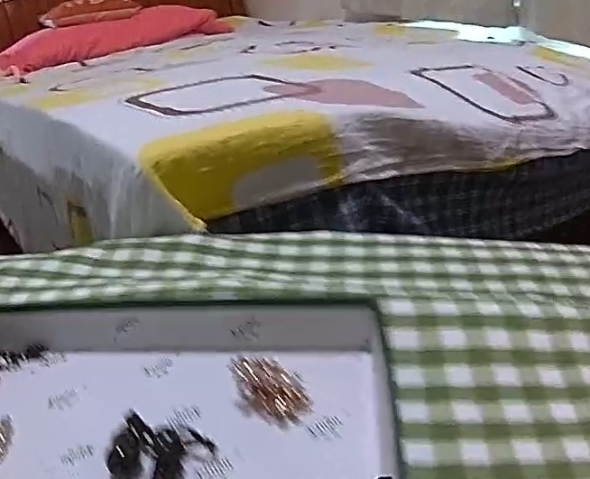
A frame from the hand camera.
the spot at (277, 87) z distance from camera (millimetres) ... 763
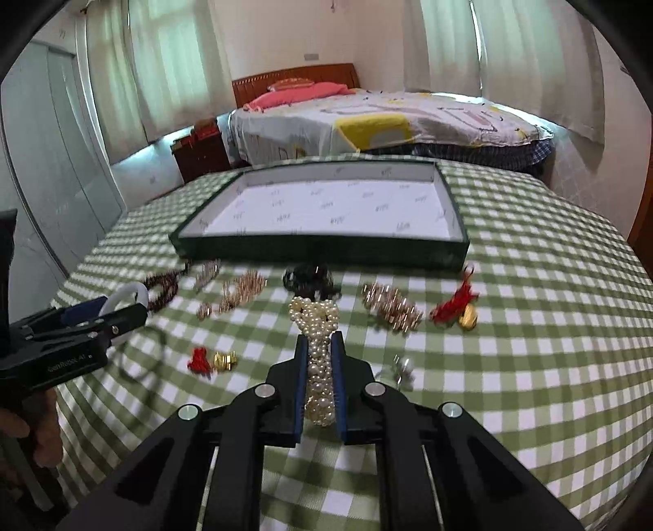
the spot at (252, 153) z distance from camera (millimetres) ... 1412
